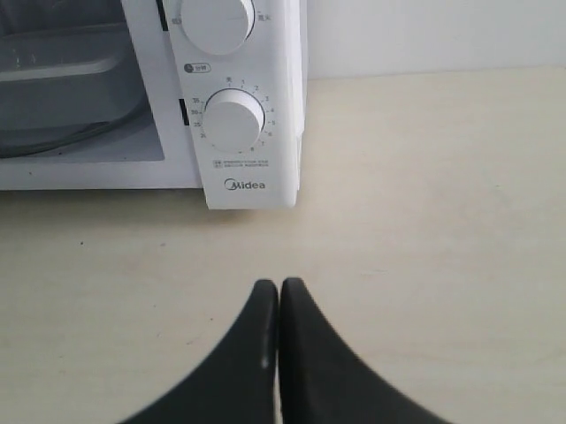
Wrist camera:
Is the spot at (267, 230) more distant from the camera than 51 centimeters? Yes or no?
No.

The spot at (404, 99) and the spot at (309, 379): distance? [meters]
Estimated: 0.578 meters.

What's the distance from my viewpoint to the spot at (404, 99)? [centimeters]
The depth is 60.2 centimeters.

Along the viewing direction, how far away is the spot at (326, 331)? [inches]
I'd say 3.5 inches.

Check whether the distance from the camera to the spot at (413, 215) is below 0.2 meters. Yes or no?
No.

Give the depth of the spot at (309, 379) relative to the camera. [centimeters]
Around 7.2 centimeters.

